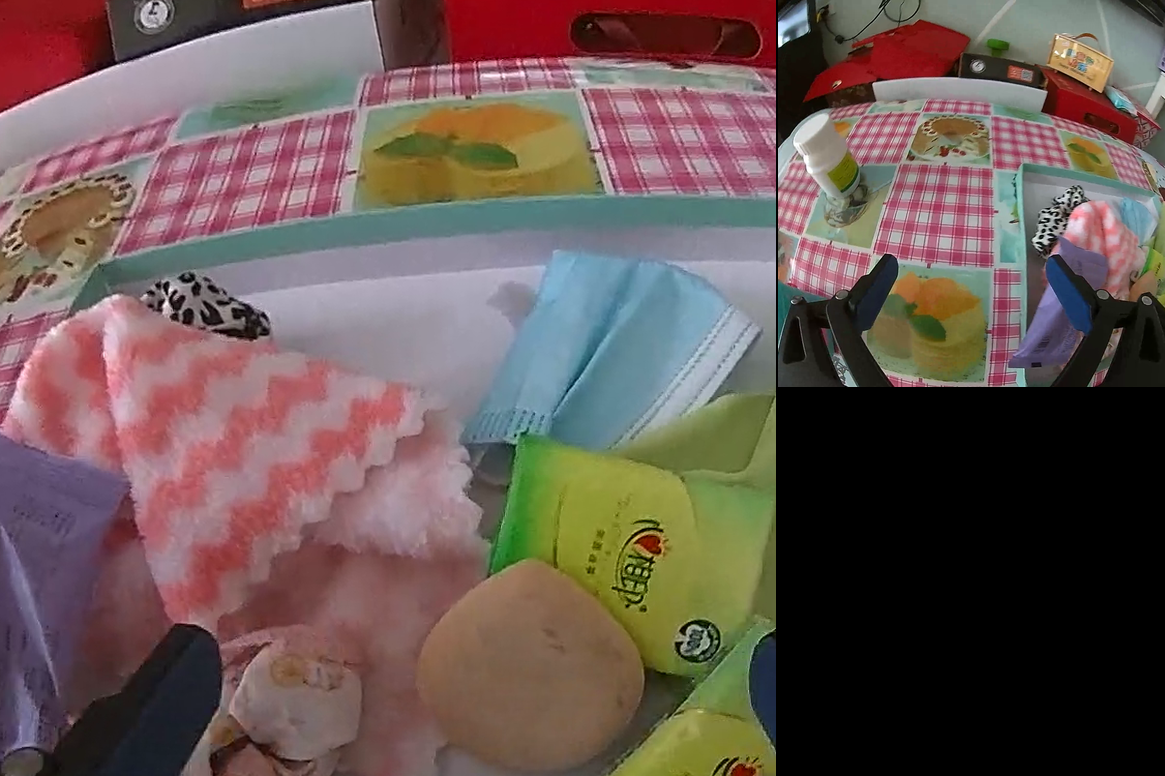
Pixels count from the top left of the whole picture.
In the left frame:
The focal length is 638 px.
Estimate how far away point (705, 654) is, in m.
0.135
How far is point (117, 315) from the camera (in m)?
0.145
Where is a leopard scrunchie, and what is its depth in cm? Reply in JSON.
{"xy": [205, 309], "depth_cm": 19.1}
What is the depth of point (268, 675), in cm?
13.1
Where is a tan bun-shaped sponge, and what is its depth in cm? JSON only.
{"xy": [531, 681], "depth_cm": 12.8}
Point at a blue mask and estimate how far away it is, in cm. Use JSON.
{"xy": [614, 355], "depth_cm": 18.3}
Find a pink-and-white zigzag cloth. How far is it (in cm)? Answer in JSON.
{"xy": [251, 438], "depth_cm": 14.2}
